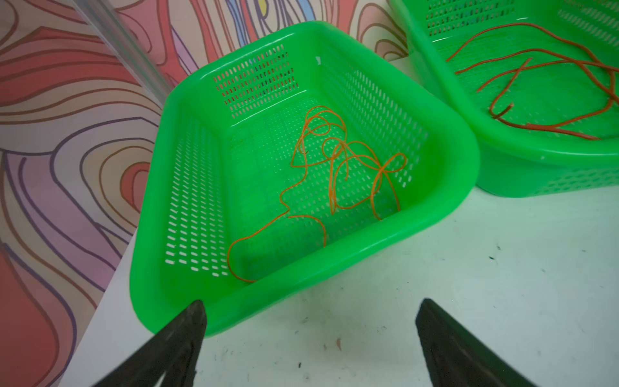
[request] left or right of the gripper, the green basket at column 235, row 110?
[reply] Left
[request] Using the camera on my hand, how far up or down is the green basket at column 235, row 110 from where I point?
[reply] Up: 32 mm
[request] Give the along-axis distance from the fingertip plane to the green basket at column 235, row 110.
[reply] 344 mm
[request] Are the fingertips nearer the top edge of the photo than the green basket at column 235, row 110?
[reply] No
